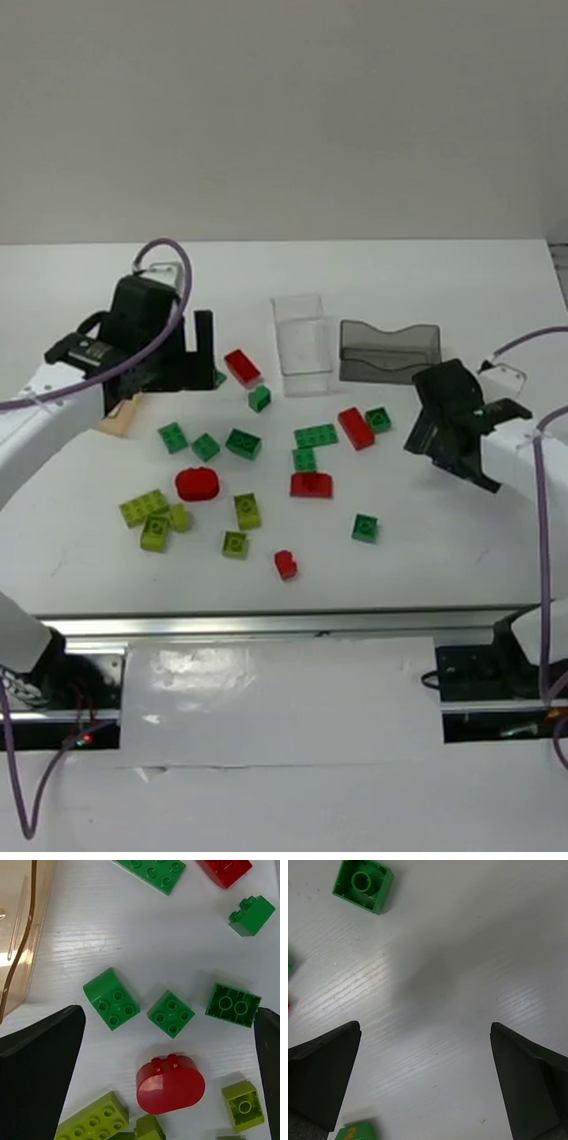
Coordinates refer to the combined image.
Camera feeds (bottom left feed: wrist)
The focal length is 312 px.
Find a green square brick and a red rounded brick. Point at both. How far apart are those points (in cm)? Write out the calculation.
Green square brick: pixel (170, 1013), depth ≈ 28.3 cm
Red rounded brick: pixel (170, 1084), depth ≈ 27.9 cm
Gap in the image plane ≈ 6.3 cm
Depth gap = 28.3 - 27.9 = 0.4 cm
Distance = √(gap in the image plane² + depth gap²) = √(6.3² + 0.4²) = 6.3 cm
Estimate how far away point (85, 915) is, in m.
0.281
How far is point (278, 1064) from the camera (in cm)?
10.6
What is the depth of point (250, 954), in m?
0.309
